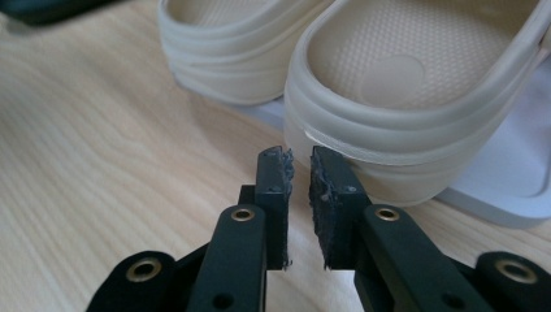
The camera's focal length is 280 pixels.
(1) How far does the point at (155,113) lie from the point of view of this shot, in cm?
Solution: Looks like 19.2 cm.
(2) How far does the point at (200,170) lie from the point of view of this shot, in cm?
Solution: Looks like 16.2 cm.
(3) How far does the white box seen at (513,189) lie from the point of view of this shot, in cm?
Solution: Looks like 12.5 cm.
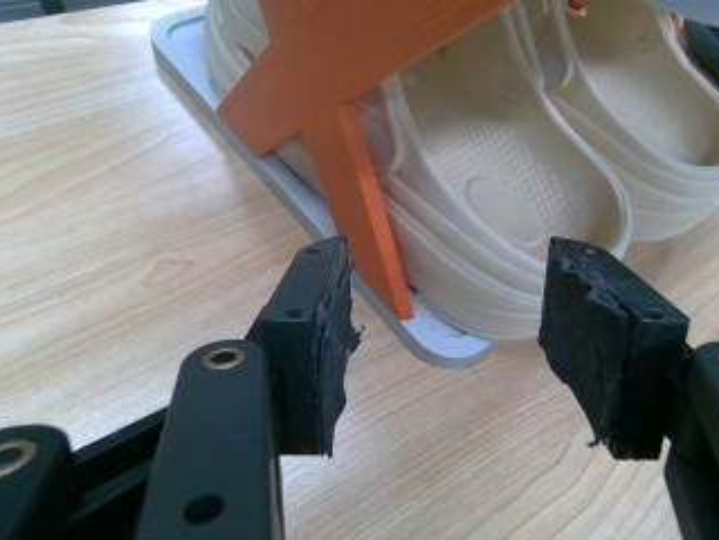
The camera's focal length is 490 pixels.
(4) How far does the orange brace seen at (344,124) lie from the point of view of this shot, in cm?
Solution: Looks like 16.4 cm.
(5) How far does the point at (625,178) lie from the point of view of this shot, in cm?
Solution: Looks like 20.8 cm.
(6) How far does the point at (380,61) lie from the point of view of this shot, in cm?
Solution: Looks like 13.4 cm.
